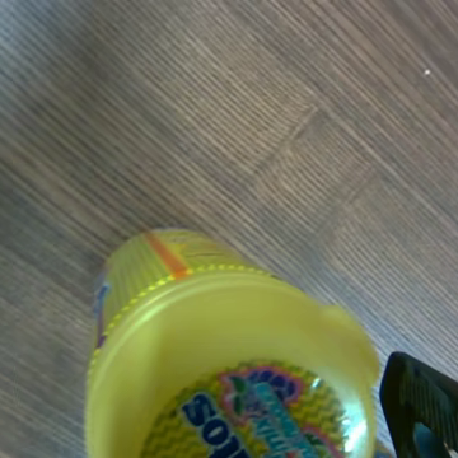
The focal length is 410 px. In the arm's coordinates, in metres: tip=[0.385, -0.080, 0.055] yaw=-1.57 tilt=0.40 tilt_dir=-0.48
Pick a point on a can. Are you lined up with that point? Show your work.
Can: at (233, 369)
Where the gripper would land: (172, 376)
Offset right in the image ~ 0.005 m
Offset up in the image ~ 0.014 m
Image right, in the arm's axes = (cos(yaw), sin(yaw)) = (cos(-1.57), sin(-1.57)) = (0.001, -1.000)
Image up, in the arm's axes = (-sin(yaw), cos(yaw)) = (1.000, 0.001)
Move = offset right * image right + offset up * image up = 0.005 * (0.001, -1.000) + 0.014 * (1.000, 0.001) = (0.014, -0.005) m
Goal = tip + move = (0.385, -0.080) + (0.014, -0.005) = (0.399, -0.085) m
Length of the move = sqrt(0.014**2 + (-0.005)**2) = 0.015 m
Lined up (within 0.02 m)? 0.015 < 0.02, so yes
